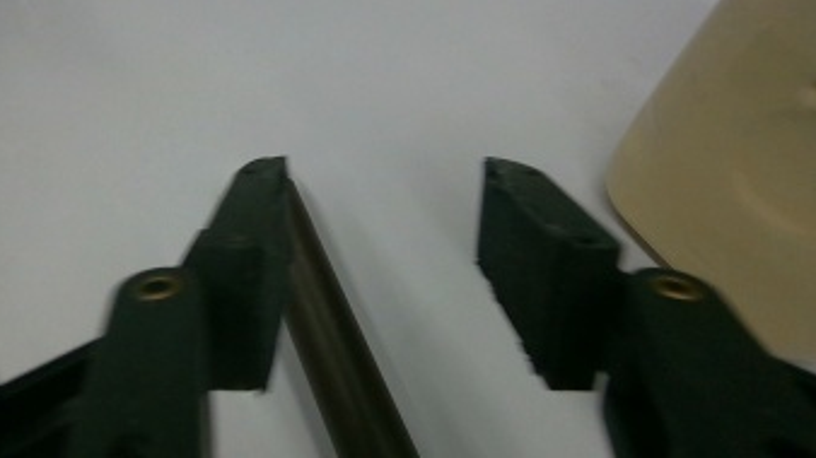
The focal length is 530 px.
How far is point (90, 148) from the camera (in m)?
0.197
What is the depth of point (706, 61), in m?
0.125
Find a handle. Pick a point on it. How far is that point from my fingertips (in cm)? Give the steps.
Where the fingertips would meet: pixel (383, 198), depth ≈ 11.2 cm
Handle: pixel (339, 350), depth ≈ 13.8 cm
Ahead = object depth - fingertip depth = 13.8 - 11.2 = 2.6 cm
Right of the fingertips ≈ -1.0 cm
Down from the fingertips ≈ 4.2 cm
Straight-line distance = √(ahead² + right² + down²) = √(2.6² + (-1.0)² + 4.2²) = 5.0 cm
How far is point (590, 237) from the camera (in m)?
0.073
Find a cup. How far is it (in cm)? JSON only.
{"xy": [759, 157], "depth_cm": 12.1}
